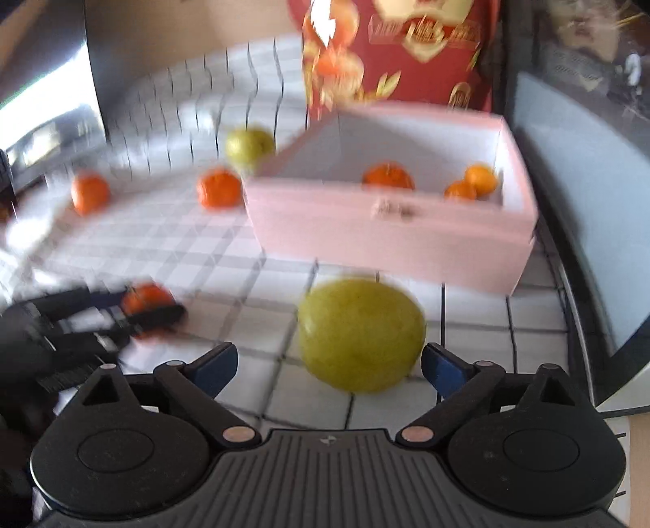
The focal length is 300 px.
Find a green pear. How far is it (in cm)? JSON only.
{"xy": [362, 330], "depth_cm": 12.4}
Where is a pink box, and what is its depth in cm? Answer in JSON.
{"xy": [310, 208], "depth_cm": 19.7}
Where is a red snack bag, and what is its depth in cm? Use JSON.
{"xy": [402, 50], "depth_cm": 25.3}
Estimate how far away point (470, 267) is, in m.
0.180
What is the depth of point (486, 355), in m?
0.160
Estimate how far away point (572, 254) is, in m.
0.151
